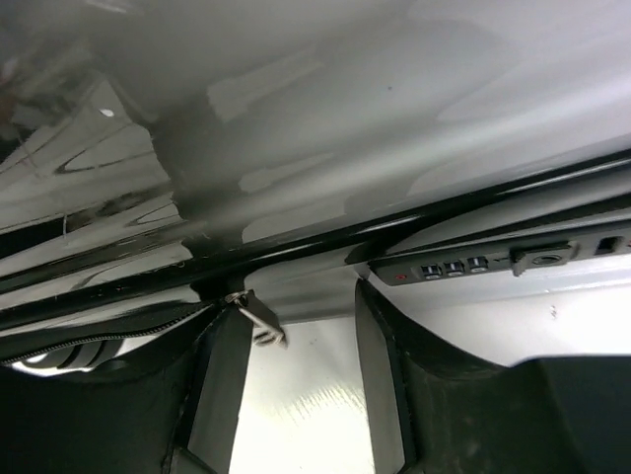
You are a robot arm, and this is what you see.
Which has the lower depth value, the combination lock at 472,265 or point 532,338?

Closer: the combination lock at 472,265

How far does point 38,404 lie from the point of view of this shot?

Maybe 4.0 centimetres.

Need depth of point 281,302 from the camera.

About 17.6 centimetres from the camera.

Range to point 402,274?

About 13.1 centimetres.

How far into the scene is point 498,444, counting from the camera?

4.0 centimetres.

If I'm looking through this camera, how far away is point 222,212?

About 11.1 centimetres from the camera.

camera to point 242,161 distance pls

Roughly 9.8 centimetres.

